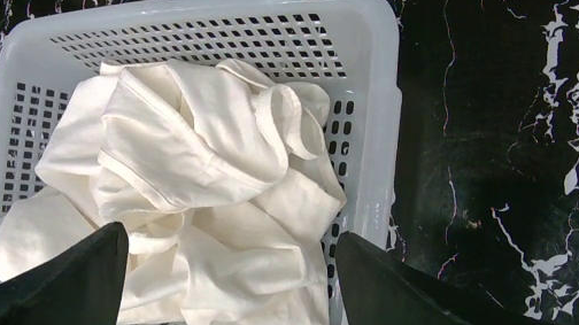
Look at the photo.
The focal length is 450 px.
How far do the arm's fingertips sit from the white basket @ <327, 35>?

~19.0 centimeters

